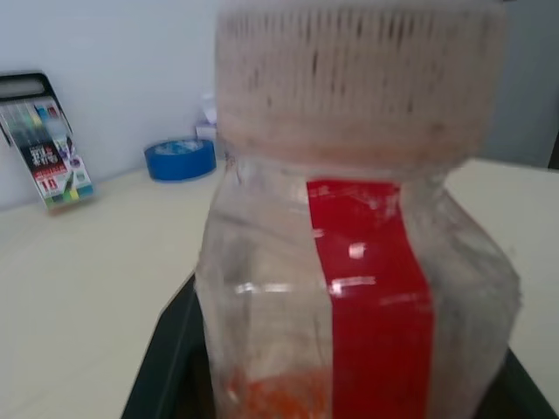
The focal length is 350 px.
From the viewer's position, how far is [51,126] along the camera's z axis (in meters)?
0.481

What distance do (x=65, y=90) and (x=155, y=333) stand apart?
1.901ft

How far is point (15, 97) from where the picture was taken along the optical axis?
0.466 m

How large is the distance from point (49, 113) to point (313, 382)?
560mm

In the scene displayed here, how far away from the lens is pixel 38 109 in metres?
0.477

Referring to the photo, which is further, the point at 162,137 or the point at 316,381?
the point at 162,137

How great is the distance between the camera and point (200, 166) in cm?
57.8

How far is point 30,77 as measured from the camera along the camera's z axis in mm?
480

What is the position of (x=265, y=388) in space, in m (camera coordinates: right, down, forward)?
(-0.003, 0.036, 0.069)

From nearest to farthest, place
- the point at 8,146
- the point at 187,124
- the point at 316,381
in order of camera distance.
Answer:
the point at 316,381 < the point at 8,146 < the point at 187,124

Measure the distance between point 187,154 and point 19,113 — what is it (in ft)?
0.755

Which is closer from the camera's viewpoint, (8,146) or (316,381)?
(316,381)

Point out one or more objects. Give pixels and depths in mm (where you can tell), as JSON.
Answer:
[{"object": "little orange drink", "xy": [271, 393], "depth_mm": 69}, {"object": "bottle", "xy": [349, 262]}]

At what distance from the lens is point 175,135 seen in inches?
26.20

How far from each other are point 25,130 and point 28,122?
1.3cm

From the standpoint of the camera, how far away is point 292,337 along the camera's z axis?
0.071m

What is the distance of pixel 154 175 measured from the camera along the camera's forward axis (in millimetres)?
577

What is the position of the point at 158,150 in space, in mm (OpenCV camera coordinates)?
(-205, -103, 581)
